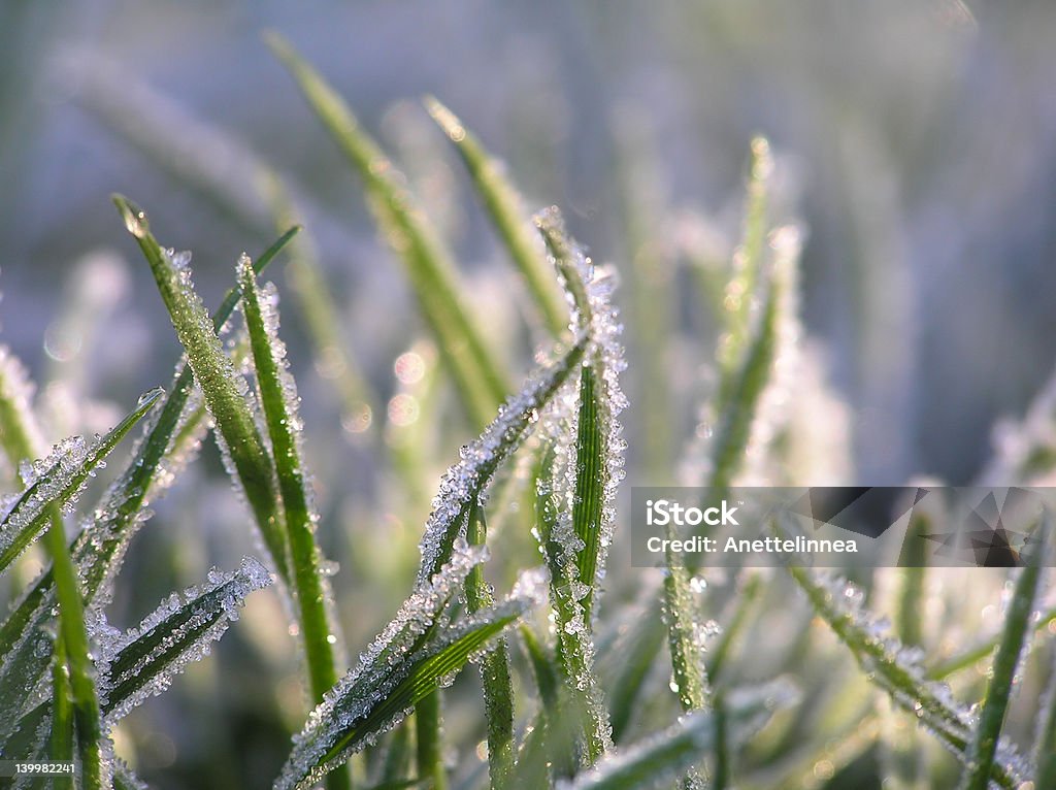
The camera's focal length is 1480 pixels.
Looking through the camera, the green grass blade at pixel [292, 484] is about 13.1cm away.
